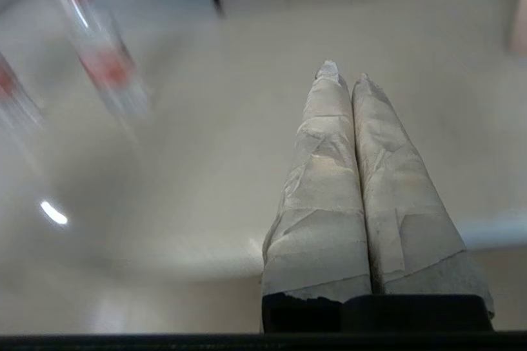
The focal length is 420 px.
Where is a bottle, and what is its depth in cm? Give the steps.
Position in the image: (98, 43)
Endpoints: (76, 50), (118, 31)
Size in pixels = √((118 - 76)² + (50 - 31)²) = 46 px
Real size ≈ 5.8 cm
Distance = focal length × real size / size in pixels = 420 × 5.8 / 46 = 53.0 cm
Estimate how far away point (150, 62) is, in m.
0.70
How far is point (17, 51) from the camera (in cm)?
75.8
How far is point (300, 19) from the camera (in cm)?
80.7
